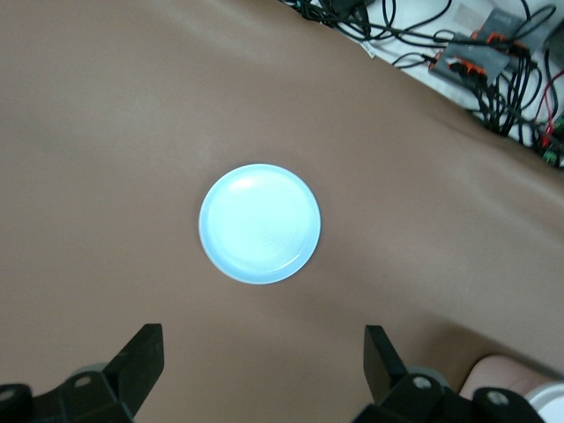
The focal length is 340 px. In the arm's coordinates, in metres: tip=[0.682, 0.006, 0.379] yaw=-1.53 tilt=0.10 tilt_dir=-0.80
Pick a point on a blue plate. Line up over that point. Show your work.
Blue plate: pixel (261, 222)
Spot straight below the gripper: (262, 249)
Gap right in the picture ≈ 0.000 m
Gap up in the picture ≈ 0.043 m
Picture right, in the arm's axes = (cos(yaw), sin(yaw)) = (cos(-1.53), sin(-1.53)) = (0.041, -0.999)
Picture up, in the arm's axes = (-sin(yaw), cos(yaw)) = (0.999, 0.041)
Move = gap right × picture right + gap up × picture up = 0.000 × (0.041, -0.999) + 0.043 × (0.999, 0.041) = (0.043, 0.002) m
Target = tip + move = (0.682, 0.006) + (0.043, 0.002) = (0.725, 0.008) m
Distance to move = √(0.043² + 0.002²) = 0.043 m
Lined up to begin with (within 0.02 m)? 0.043 ≥ 0.02, so no
